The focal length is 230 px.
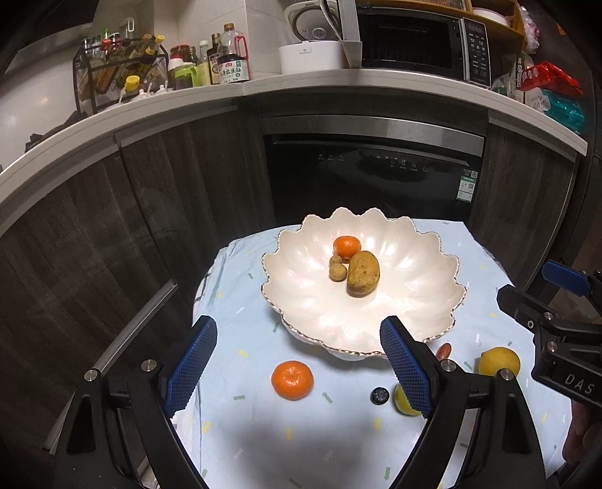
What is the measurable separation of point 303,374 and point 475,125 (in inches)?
23.15

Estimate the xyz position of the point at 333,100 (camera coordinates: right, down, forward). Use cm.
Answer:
(8.4, -37.3, 45.9)

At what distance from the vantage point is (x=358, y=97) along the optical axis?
43.1 cm

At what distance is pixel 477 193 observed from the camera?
1.430 ft

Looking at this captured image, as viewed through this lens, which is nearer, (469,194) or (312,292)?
(312,292)

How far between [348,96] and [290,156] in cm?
23.7

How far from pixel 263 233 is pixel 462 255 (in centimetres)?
41.6

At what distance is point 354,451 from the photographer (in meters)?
0.17

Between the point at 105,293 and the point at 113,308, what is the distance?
1.53 inches

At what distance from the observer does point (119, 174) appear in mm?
299

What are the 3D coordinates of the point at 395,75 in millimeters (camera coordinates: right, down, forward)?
(204, -377, 341)

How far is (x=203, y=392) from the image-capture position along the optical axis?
0.755ft

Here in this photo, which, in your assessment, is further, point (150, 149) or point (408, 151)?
point (408, 151)

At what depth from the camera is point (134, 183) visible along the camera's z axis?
0.34 meters

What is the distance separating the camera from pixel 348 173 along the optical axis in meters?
0.57

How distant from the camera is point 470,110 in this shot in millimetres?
328

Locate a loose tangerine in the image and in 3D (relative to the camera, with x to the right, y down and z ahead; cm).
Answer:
(292, 379), at (-0.5, 12.9, 21.8)

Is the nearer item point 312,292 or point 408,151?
point 312,292
